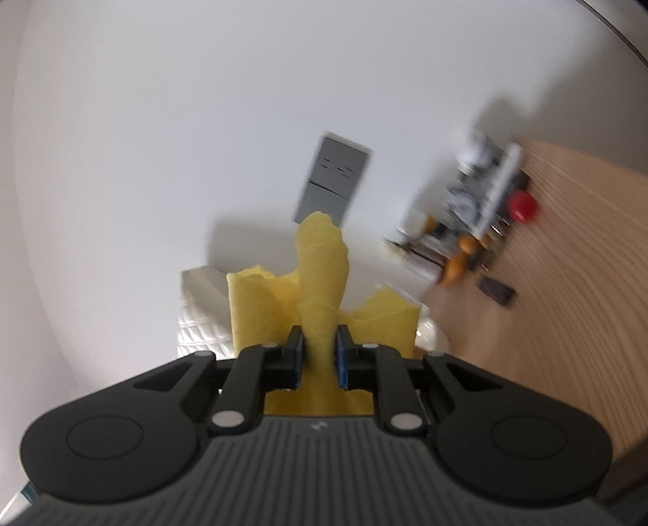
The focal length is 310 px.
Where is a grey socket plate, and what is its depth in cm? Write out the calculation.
Position in the image: (332, 182)
Opposite edges: (308, 176), (354, 194)
Apparent span = √((354 − 308)² + (194 − 176)²) = 49 px
Physical span ≈ 8.5 cm
Distance = focal length × physical span / apparent span = 310 × 8.5 / 49 = 53.8 cm
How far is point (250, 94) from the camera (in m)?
0.48
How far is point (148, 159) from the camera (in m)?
0.60
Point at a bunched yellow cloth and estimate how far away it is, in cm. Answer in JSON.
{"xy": [319, 283], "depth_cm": 13.1}
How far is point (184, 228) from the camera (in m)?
0.65
